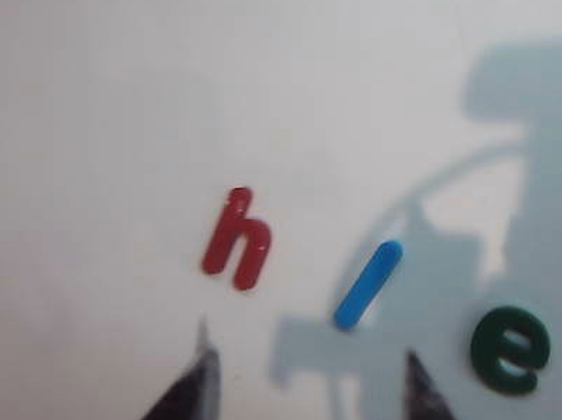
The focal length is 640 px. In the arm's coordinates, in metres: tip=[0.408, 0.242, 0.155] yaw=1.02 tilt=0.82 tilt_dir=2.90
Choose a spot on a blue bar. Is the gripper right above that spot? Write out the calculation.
Blue bar: at (390, 252)
Where the gripper would land: (454, 314)
Gap right in the image ~ -0.020 m
Gap up in the image ~ 0.018 m
Image right, in the arm's axes = (cos(yaw), sin(yaw)) = (cos(1.02), sin(1.02)) = (0.523, 0.852)
Image up, in the arm's axes = (-sin(yaw), cos(yaw)) = (-0.852, 0.523)
Move = gap right * image right + gap up * image up = -0.020 * (0.523, 0.852) + 0.018 * (-0.852, 0.523) = (-0.026, -0.008) m
New position = tip + move = (0.408, 0.242) + (-0.026, -0.008) = (0.382, 0.234) m
Distance to move = sqrt((-0.026)**2 + (-0.008)**2) = 0.027 m
Lined up (within 0.02 m)? 0.027 >= 0.02, so no
